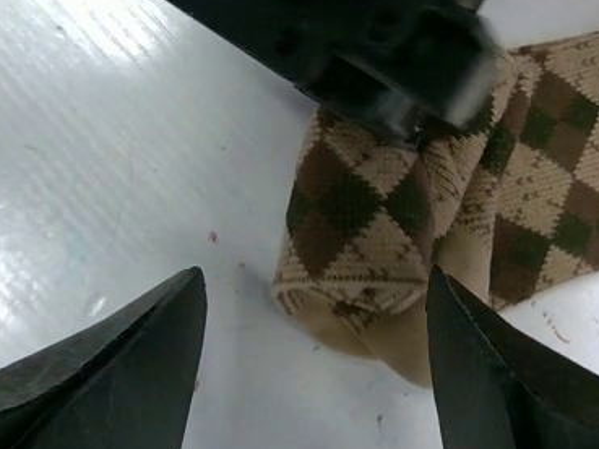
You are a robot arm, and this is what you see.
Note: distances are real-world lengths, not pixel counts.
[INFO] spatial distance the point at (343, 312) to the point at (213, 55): 8.4 cm
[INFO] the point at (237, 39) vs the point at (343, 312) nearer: the point at (237, 39)
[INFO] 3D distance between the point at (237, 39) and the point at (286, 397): 12.6 cm
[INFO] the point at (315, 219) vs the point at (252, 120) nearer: the point at (315, 219)
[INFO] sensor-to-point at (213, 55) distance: 18.8 cm
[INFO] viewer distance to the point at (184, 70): 18.6 cm
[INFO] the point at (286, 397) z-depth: 18.8 cm
